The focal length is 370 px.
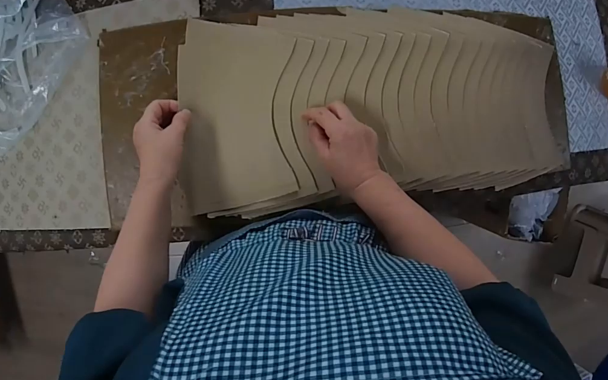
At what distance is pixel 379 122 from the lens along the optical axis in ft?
1.746

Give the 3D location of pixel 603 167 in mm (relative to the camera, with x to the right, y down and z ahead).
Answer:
(637, -30, 595)

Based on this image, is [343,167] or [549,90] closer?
[343,167]

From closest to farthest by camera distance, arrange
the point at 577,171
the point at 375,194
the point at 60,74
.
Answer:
1. the point at 375,194
2. the point at 60,74
3. the point at 577,171

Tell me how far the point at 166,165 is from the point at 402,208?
0.967 feet

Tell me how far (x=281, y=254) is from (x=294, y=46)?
30.4 cm

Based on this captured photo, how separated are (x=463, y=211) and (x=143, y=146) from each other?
114.4cm

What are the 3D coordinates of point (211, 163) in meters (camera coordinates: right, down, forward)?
(-0.134, -0.037, 0.524)

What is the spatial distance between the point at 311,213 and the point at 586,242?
4.839 feet

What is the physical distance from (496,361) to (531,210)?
3.441 feet

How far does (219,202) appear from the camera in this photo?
53.0 centimetres

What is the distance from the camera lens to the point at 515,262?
4.654ft

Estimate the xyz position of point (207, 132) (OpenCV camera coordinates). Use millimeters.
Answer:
(-139, -82, 516)

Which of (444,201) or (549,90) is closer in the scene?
(549,90)

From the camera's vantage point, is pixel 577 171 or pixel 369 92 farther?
pixel 577 171

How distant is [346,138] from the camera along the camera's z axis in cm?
45.7

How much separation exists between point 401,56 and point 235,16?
0.863ft

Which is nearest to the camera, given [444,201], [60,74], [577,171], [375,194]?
[375,194]

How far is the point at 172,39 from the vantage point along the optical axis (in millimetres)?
510

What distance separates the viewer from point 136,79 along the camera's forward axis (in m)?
0.514

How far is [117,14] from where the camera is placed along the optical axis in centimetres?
50.6

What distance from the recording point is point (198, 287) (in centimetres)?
30.2

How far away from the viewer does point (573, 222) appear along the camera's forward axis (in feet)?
4.340
